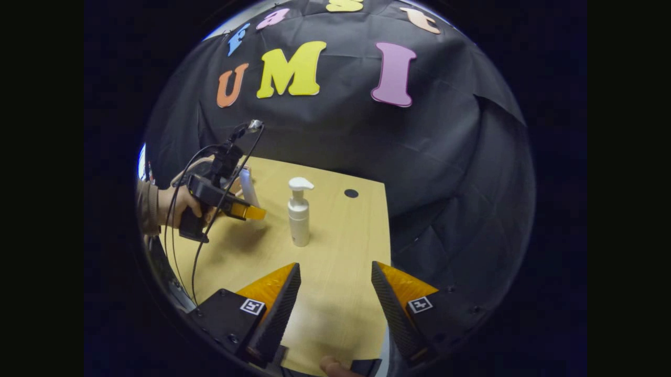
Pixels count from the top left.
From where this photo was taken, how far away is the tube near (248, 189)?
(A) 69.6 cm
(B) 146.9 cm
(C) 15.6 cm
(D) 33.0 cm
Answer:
(D)
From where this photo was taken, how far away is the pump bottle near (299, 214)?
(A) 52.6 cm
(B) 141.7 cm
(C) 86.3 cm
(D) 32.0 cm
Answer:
(D)
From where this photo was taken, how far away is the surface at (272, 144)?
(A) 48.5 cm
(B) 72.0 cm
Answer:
(B)
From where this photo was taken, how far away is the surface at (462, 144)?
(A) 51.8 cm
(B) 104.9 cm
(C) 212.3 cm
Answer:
(A)
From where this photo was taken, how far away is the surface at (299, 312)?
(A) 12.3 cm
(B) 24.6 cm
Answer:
(B)
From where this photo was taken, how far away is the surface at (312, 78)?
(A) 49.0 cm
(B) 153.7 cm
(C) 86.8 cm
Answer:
(A)
